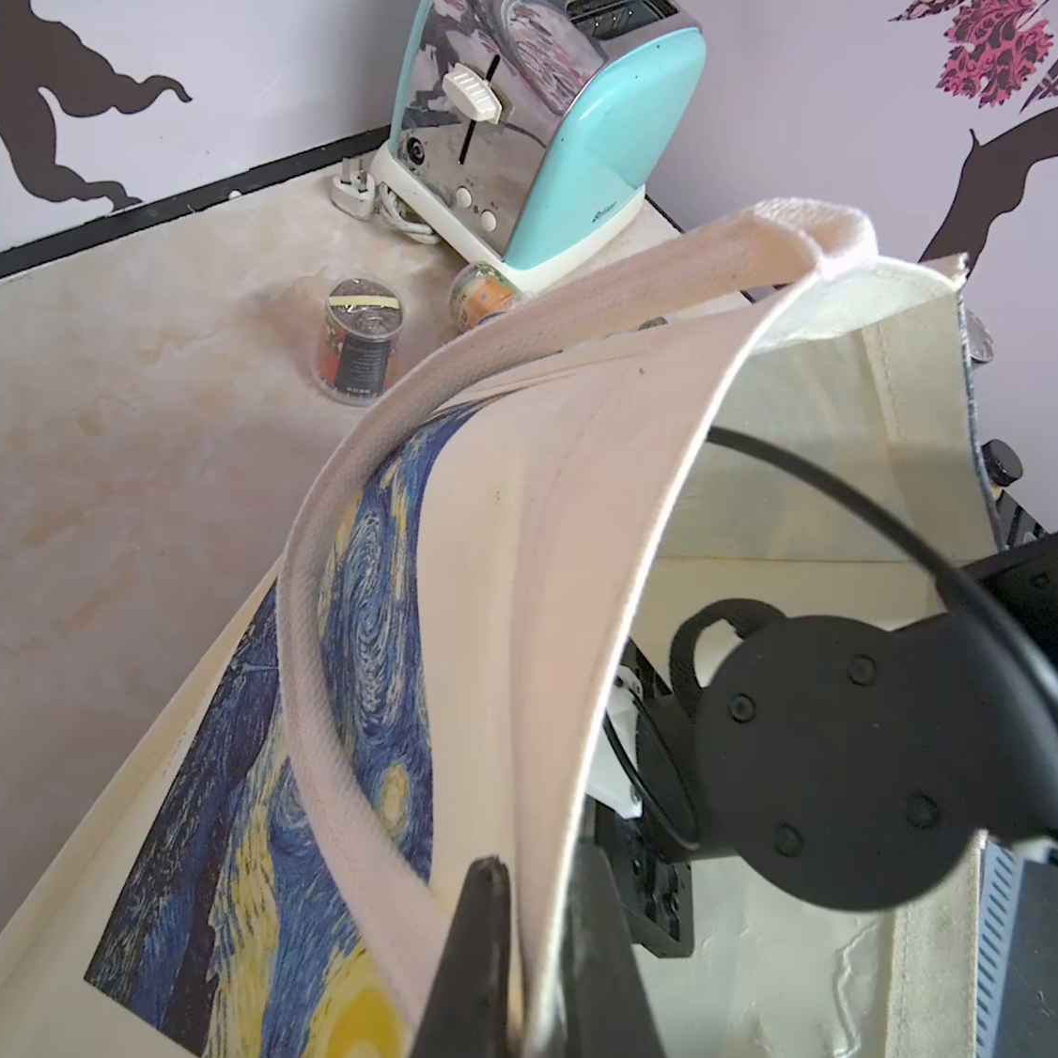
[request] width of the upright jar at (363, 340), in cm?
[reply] Roughly 4.9 cm.
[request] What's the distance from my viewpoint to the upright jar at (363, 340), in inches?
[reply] The upright jar at (363, 340) sits about 17.2 in away.
